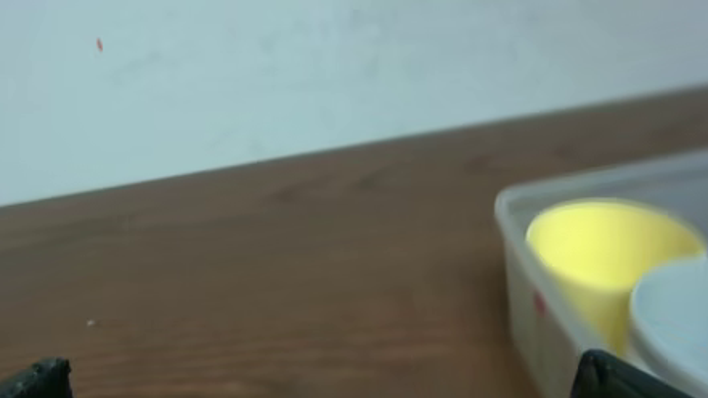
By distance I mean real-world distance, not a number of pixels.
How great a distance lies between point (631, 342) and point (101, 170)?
57.9 centimetres

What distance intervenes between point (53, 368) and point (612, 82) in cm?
64.5

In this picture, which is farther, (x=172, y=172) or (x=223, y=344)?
(x=172, y=172)

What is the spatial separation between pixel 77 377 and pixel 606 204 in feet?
1.165

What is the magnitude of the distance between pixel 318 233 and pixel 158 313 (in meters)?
0.154

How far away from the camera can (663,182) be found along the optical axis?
30.6 centimetres

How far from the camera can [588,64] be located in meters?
0.596

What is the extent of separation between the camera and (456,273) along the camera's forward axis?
40.2 cm

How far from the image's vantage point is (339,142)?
0.613 metres

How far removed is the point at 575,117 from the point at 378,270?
340 mm

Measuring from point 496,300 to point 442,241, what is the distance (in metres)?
0.081

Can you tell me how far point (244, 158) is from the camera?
0.613 metres

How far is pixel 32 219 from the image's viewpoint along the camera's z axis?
1.874 ft

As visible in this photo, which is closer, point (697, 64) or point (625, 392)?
point (625, 392)

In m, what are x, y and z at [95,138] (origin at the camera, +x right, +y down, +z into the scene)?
(-0.302, -0.070, 0.584)

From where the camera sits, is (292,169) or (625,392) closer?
(625,392)

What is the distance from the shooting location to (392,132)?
0.613m

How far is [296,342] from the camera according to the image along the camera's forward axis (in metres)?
0.357

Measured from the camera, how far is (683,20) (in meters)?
0.584

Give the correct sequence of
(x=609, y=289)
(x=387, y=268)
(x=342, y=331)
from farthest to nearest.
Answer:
(x=387, y=268) → (x=342, y=331) → (x=609, y=289)

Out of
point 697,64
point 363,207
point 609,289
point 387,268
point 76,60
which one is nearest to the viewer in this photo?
point 609,289

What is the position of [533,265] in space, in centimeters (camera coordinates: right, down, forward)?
(8.1, 3.0, 24.5)

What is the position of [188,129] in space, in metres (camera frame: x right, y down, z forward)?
(-0.192, -0.081, 0.588)
